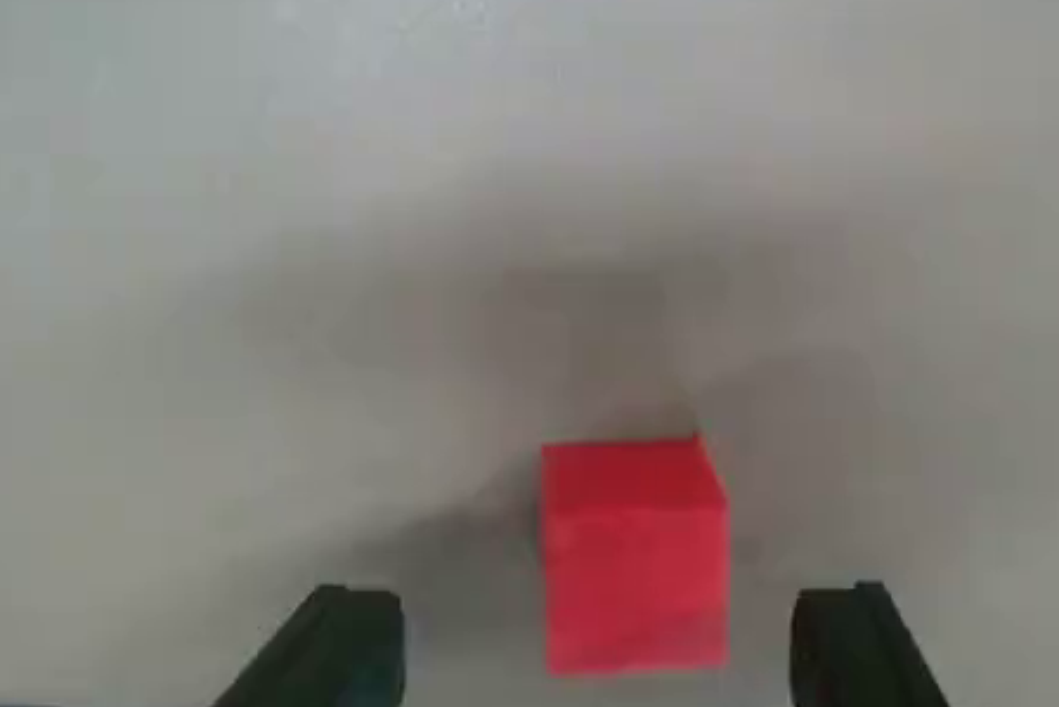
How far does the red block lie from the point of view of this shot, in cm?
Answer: 16.7
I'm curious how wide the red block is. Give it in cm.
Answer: 3.4
